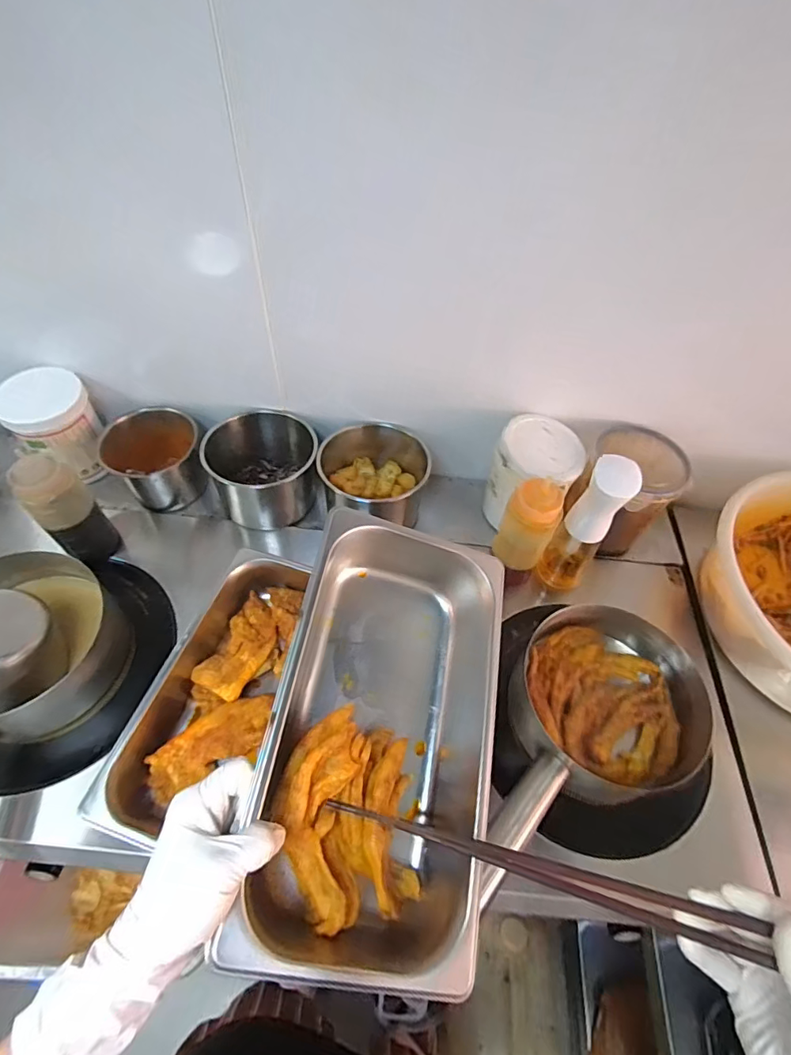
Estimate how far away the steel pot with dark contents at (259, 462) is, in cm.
74.5
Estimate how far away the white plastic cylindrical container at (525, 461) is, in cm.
71.5
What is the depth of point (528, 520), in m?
0.611
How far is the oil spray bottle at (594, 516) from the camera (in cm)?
63.4
